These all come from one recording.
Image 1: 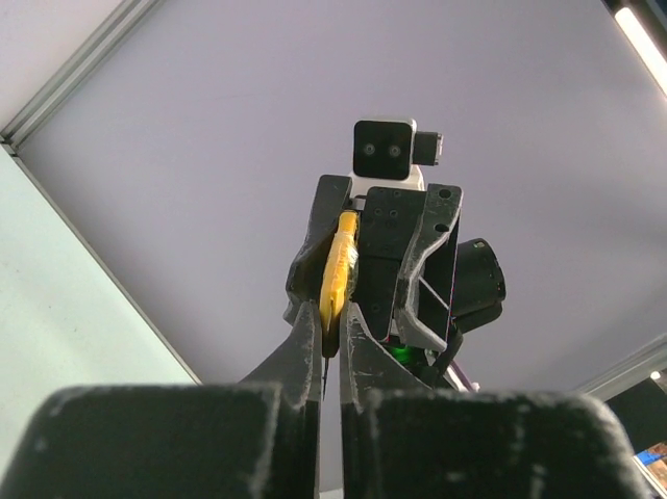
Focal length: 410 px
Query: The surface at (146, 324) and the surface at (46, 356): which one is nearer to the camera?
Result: The surface at (46, 356).
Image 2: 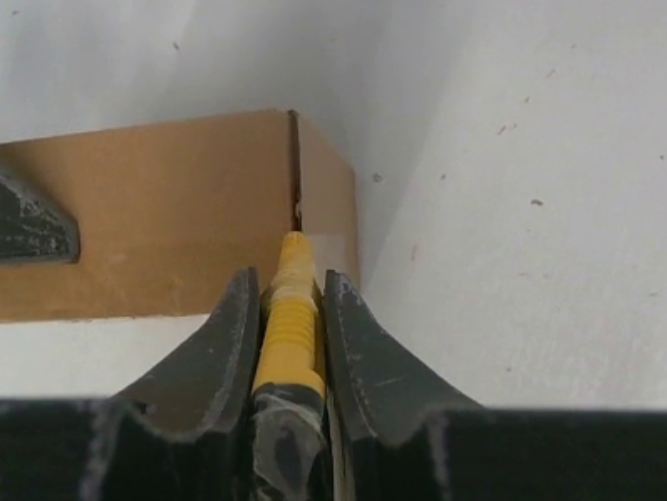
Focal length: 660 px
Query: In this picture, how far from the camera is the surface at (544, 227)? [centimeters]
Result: 27.3 cm.
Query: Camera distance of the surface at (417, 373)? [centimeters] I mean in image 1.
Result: 33.5 cm.
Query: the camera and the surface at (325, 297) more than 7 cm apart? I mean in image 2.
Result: Yep.
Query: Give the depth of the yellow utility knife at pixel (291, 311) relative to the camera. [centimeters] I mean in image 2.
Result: 11.7 cm.
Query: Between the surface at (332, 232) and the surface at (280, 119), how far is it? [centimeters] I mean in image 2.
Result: 5.7 cm.
